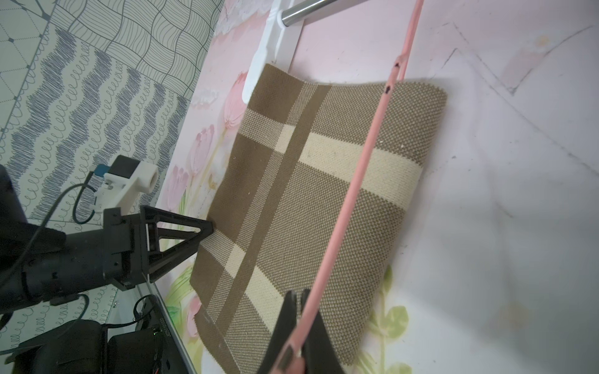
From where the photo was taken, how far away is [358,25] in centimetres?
24.1

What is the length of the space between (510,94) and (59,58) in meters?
0.688

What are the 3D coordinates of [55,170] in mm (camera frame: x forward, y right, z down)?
(434, -501, -24)

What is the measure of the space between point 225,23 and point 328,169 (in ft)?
1.704

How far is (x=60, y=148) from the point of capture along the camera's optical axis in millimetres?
433

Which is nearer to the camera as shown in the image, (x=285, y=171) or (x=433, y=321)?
(x=433, y=321)

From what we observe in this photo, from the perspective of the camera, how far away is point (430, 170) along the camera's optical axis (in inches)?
6.33

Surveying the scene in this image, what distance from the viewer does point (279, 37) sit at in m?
0.283

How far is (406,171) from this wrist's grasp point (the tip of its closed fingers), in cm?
10.7

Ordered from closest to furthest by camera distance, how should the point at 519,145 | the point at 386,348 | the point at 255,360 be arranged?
the point at 519,145
the point at 386,348
the point at 255,360

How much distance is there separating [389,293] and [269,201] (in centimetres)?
13.9

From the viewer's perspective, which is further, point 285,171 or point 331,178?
point 285,171

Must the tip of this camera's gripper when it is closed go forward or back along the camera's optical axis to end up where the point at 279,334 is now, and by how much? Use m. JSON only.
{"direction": "back", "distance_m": 0.027}

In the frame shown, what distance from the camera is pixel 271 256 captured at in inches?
8.35

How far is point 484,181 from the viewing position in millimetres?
139

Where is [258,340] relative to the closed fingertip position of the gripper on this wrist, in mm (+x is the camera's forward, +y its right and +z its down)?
(104, -37, 89)

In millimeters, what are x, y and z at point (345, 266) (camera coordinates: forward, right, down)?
(155, 36, 57)

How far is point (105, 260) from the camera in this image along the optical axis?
0.639 feet

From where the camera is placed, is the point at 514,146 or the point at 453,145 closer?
the point at 514,146

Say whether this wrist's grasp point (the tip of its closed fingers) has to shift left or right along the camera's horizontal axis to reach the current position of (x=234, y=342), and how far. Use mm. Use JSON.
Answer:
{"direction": "left", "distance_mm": 66}

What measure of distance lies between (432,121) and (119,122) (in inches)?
24.58

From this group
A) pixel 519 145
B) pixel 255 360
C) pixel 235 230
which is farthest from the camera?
pixel 235 230

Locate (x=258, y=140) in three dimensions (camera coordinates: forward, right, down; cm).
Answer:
(26.5, -4.8, -5.0)

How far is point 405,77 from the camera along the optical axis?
0.191 metres

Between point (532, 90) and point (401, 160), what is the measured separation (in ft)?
0.296

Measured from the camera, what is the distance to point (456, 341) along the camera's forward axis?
0.130m

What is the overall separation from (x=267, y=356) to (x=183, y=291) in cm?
35.7
